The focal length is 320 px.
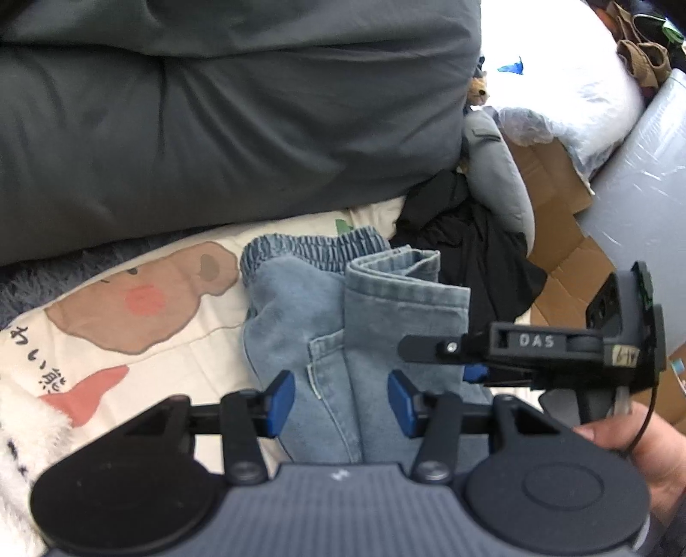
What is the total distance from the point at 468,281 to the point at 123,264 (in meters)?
0.426

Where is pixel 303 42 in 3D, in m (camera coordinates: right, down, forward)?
(-0.039, -0.235, 0.226)

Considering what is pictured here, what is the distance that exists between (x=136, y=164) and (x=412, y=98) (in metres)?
0.332

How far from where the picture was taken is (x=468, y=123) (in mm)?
458

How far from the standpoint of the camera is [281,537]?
40 millimetres

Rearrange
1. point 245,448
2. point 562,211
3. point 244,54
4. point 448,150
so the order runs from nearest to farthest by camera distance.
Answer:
point 245,448 < point 244,54 < point 448,150 < point 562,211

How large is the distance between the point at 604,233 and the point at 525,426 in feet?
2.557

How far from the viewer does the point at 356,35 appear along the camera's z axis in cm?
24.6

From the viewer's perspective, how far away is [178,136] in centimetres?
22.2

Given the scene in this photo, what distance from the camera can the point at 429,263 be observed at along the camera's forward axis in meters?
0.284

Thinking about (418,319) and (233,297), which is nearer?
(418,319)

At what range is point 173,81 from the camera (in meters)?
0.194

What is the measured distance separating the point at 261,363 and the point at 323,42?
299 mm

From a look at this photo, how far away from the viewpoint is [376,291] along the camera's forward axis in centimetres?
23.5

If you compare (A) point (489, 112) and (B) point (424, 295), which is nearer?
(B) point (424, 295)

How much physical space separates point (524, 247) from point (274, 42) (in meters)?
0.464

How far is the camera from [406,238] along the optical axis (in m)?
0.434

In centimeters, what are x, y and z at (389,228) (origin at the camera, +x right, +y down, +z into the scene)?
(6.5, -9.4, 45.3)

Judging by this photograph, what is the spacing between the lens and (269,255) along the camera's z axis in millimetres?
266

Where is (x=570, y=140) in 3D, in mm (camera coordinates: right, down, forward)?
(476, -323, 485)

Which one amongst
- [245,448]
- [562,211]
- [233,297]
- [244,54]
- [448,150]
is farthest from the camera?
[562,211]

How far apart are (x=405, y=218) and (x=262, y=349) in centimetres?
29.0

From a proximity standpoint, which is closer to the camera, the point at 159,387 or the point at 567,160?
the point at 159,387
